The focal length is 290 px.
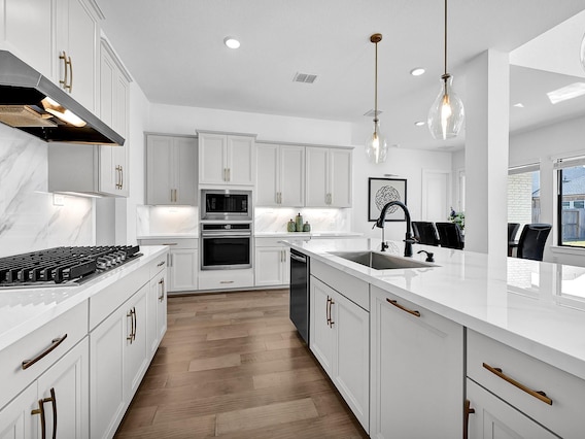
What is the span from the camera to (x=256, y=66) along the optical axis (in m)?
3.30

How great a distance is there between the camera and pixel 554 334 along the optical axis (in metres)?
0.64

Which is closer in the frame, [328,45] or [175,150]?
[328,45]

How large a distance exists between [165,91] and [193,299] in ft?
9.56

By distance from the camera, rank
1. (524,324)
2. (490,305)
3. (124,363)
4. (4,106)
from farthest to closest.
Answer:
(124,363)
(4,106)
(490,305)
(524,324)

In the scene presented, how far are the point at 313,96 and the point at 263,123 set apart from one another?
1.09 metres

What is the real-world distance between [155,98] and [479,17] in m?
4.02

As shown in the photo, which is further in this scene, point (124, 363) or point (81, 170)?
point (81, 170)

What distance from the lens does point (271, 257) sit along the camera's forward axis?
14.6 feet

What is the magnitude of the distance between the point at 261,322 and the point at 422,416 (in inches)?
89.3

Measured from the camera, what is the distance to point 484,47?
2.93 metres

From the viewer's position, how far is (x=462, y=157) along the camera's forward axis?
7.28 meters

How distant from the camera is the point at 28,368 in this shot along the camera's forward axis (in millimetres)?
800

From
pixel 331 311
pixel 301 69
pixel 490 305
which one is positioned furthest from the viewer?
pixel 301 69

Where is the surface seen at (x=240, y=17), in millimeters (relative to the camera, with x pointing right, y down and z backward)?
(-453, -1750, -2473)

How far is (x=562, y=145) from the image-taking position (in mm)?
5018

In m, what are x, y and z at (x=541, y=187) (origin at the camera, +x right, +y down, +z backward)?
(4.54, -0.60, -5.30)

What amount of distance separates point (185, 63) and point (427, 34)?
99.9 inches

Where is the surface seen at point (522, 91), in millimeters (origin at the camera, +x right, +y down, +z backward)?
(3084, -1722, -3885)

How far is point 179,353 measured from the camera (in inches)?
94.1

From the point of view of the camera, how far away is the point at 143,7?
236 cm

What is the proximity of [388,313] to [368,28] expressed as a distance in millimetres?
2567

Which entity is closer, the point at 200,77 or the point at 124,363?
the point at 124,363
